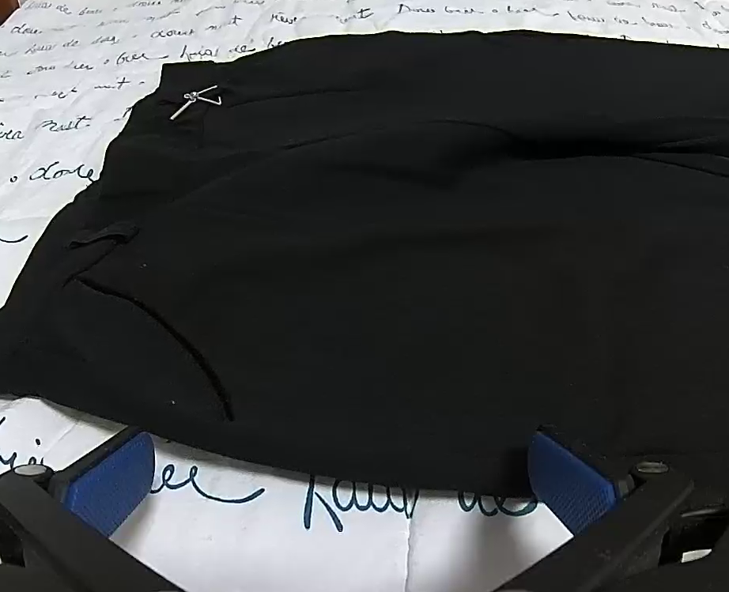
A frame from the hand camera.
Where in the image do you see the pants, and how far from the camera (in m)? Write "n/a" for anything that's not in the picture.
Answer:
[427, 255], 0.239m
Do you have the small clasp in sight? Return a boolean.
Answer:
true
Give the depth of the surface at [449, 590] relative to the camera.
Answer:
around 0.148m
